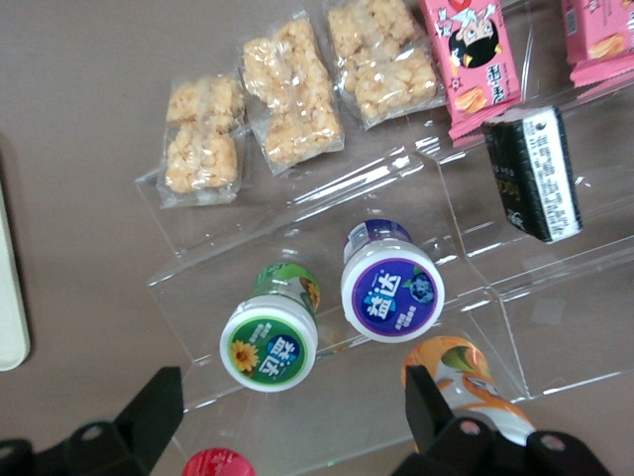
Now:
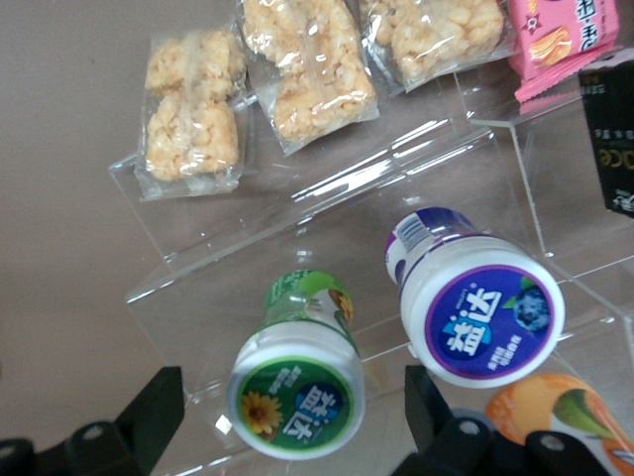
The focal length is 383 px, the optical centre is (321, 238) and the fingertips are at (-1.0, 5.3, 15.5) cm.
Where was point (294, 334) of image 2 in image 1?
[268, 302]
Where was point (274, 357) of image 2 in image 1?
[253, 316]
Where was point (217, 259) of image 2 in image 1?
[218, 253]
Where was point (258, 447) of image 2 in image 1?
[242, 382]
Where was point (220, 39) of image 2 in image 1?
[225, 84]
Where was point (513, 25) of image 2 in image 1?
[443, 83]
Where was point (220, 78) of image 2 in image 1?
[224, 115]
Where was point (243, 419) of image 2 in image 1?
[232, 361]
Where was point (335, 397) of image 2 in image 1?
[294, 345]
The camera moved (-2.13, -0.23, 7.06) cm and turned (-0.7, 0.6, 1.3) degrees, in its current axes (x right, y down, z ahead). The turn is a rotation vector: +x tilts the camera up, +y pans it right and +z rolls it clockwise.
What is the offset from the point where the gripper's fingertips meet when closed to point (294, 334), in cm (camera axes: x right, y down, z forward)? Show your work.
In image 1: (268, 302)
Lens distortion: small
Without the rotation = (268, 302) rotated by (0.7, -0.6, -1.3) degrees = (265, 299)
Shift in y = 299 - 334 = -35 px
Pixels from centre = 299 - 238 = 61 px
Depth = (focal length * move down - pixels from centre * move ahead) / shift = (383 * (-0.23) - 61 * 7.06) / (-35) = (-88.09 - 430.66) / (-35) = -518.75 / (-35) = 14.8 cm
Right of the camera = (x - centre x) * depth / focal length = (294 - 321) * 14.8 / 383 = -1.0 cm
Down from the camera = (y - centre y) * depth / focal length = (334 - 238) * 14.8 / 383 = 3.7 cm
From the fingertips = (right, down, depth) - fingertips = (-1.0, 3.7, 14.8) - (-1.0, 5.3, 15.5) = (0.0, -1.6, -0.7) cm
If I closed now, would that point be between the fingertips? maybe
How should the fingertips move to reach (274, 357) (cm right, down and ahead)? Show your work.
In image 1: (253, 316)
Lens distortion: small
Without the rotation = (253, 316) rotated by (0.7, -0.6, -1.3) degrees = (251, 313)
Shift in y = 313 - 357 = -44 px
Pixels from centre = 313 - 238 = 75 px
Depth = (focal length * move down - pixels from centre * move ahead) / shift = (383 * (-0.23) - 75 * 7.06) / (-44) = (-88.09 - 529.5) / (-44) = -617.59 / (-44) = 14.0 cm
Right of the camera = (x - centre x) * depth / focal length = (274 - 321) * 14.0 / 383 = -1.7 cm
Down from the camera = (y - centre y) * depth / focal length = (357 - 238) * 14.0 / 383 = 4.3 cm
From the fingertips = (right, down, depth) - fingertips = (-1.7, 4.3, 14.0) - (-1.0, 5.3, 15.5) = (-0.7, -1.0, -1.5) cm
If I closed now, would that point be between the fingertips? maybe
